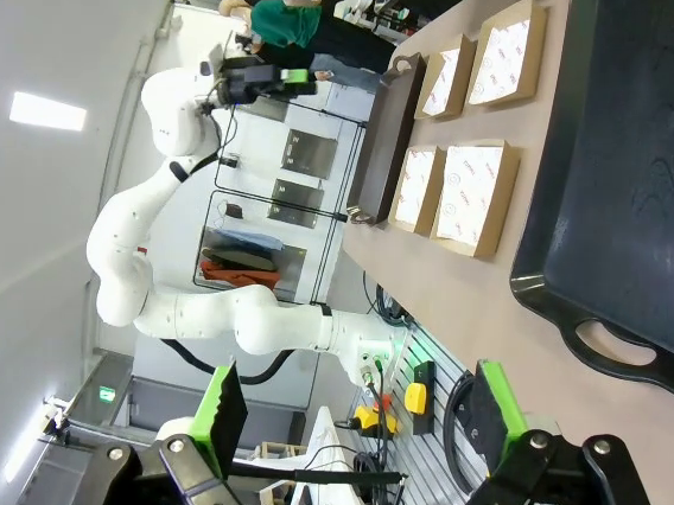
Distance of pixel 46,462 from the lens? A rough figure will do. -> From where the picture was taken, pixel 46,462 is about 251 centimetres away.
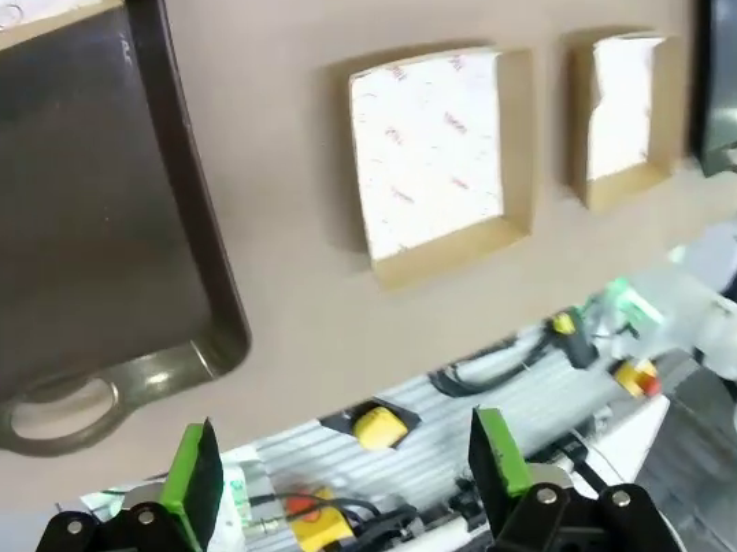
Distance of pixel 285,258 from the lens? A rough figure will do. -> From where the picture was taken, pixel 285,258 is about 32 centimetres away.
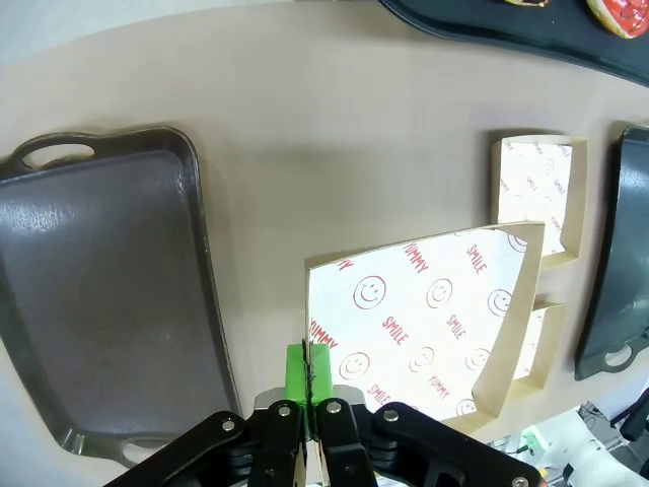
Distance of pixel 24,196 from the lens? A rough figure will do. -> From where the picture was taken, pixel 24,196 is about 29 centimetres away.
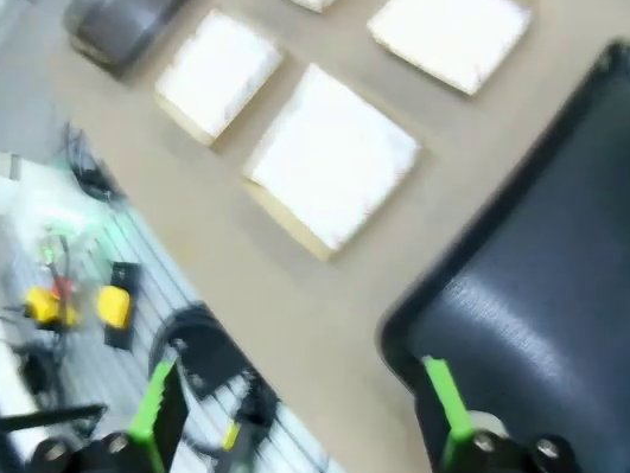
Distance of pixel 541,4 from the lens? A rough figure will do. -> From where the picture was taken, pixel 541,4 is about 36 centimetres away.
